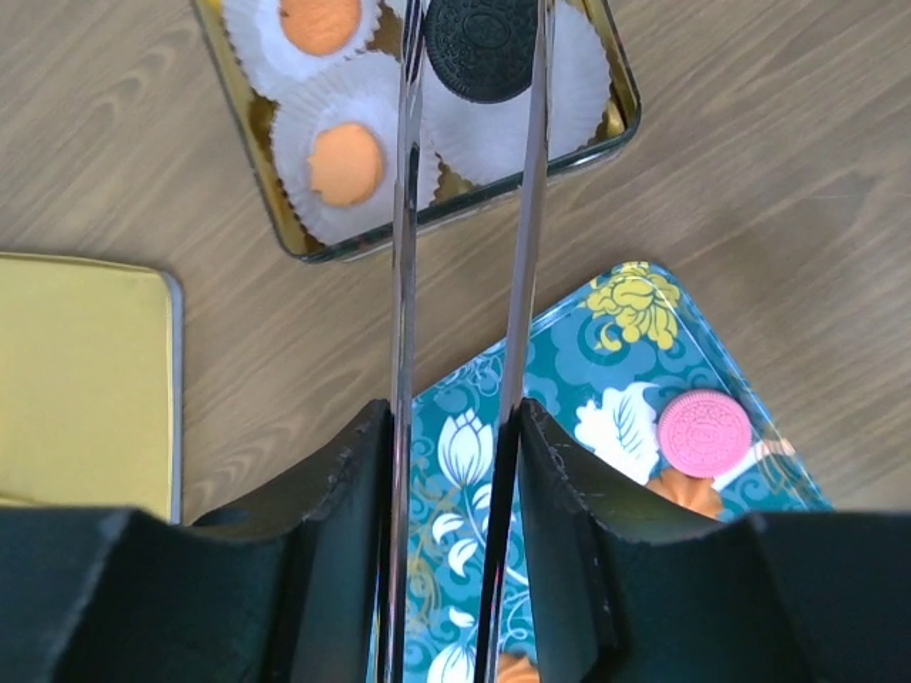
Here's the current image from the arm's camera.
Moving the orange flower-shaped cookie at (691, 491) the least distance sideways to touch a side border, which border, right or left, would it touch?
Right
After a vertical cut through the gripper's center, which piece, right or left, should I keep to hold on to the orange flower-shaped cookie?
Right
